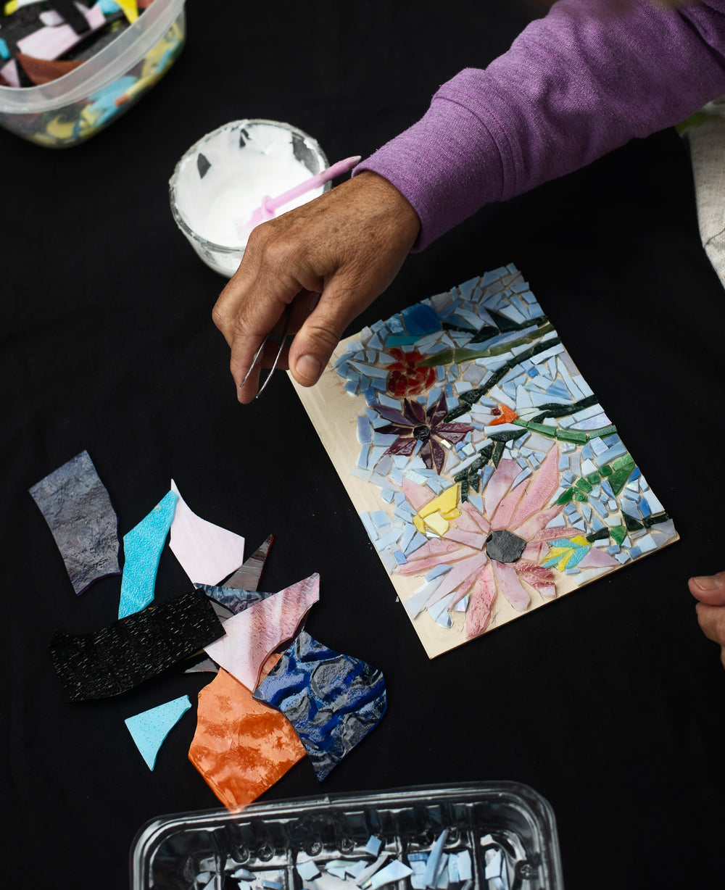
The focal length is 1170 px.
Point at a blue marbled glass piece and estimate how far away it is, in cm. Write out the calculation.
Location: (325, 699)
Endpoints: (289, 646), (357, 742)
Apparent size = √((357 − 289)² + (742 − 646)²) = 118 px
Physical size ≈ 9.8 cm
Distance from the camera = focal length × physical size / apparent size = 1170 × 9.8 / 118 = 97.2 cm
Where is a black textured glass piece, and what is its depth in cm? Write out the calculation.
Location: (133, 647)
Endpoints: (59, 678), (215, 615)
Apparent size = √((215 − 59)² + (678 − 615)²) = 168 px
Physical size ≈ 14.3 cm
Distance from the camera = focal length × physical size / apparent size = 1170 × 14.3 / 168 = 99.6 cm
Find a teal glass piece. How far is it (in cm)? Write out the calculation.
Location: (144, 556)
Endpoints: (125, 617), (170, 491)
Apparent size = √((170 − 125)² + (617 − 491)²) = 134 px
Physical size ≈ 11.7 cm
Distance from the camera = focal length × physical size / apparent size = 1170 × 11.7 / 134 = 102.2 cm
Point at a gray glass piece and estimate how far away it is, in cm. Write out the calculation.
Location: (80, 520)
Endpoints: (64, 464), (96, 580)
Apparent size = √((96 − 64)² + (580 − 464)²) = 120 px
Physical size ≈ 10.7 cm
Distance from the camera = focal length × physical size / apparent size = 1170 × 10.7 / 120 = 104.3 cm
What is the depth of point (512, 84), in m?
1.00
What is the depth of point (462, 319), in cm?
108.3
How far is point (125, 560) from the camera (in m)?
1.03
